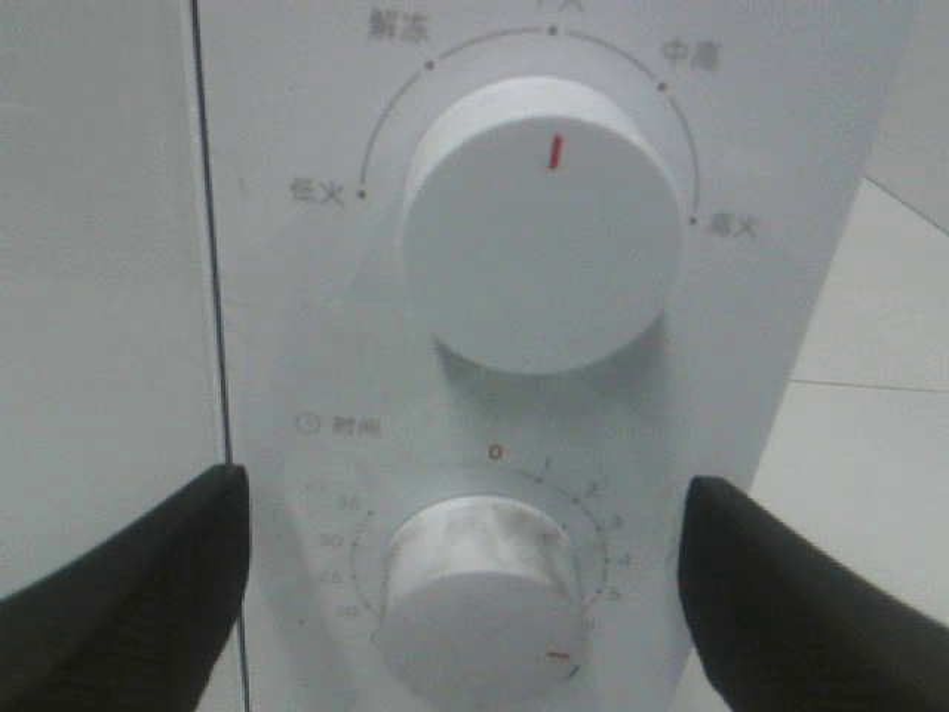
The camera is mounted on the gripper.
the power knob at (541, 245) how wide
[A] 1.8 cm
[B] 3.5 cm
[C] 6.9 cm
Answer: B
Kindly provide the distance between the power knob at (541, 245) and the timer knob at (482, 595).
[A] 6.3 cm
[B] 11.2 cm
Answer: A
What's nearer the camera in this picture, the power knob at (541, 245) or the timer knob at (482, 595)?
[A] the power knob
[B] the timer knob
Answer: A
